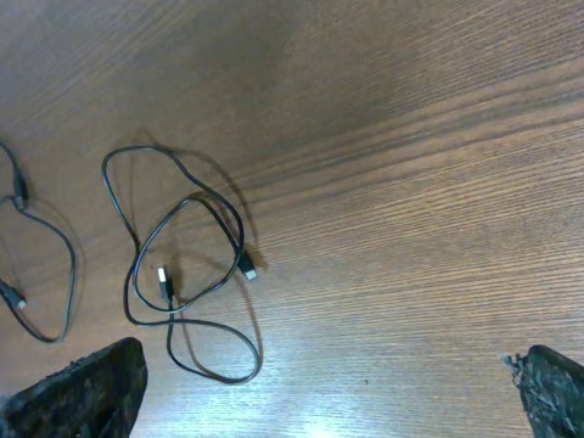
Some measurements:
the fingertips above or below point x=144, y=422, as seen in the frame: above
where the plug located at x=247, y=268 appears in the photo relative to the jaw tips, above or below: above
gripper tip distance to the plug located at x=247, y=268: 22 centimeters
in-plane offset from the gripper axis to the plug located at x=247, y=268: left by 7 centimeters and down by 9 centimeters
